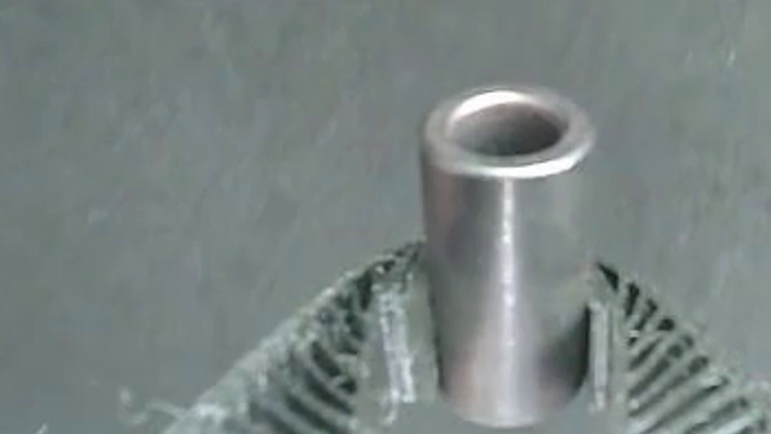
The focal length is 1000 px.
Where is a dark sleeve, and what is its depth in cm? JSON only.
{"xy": [509, 250], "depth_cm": 11.1}
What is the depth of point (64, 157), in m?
0.213
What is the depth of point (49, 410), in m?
0.218
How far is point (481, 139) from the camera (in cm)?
12.2
